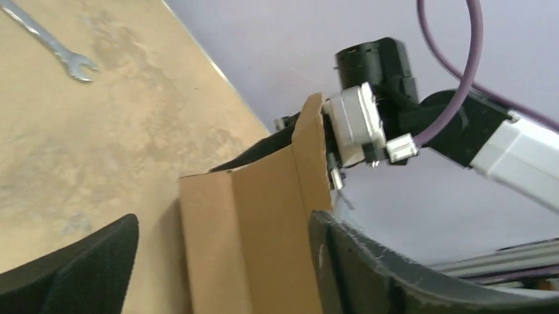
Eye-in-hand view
### The wrench on the left side of the tool? Yes or no?
Yes

### How far past the fingertips, in the pointing direction, is the wrench? (in inches)
Roughly 10.3 in

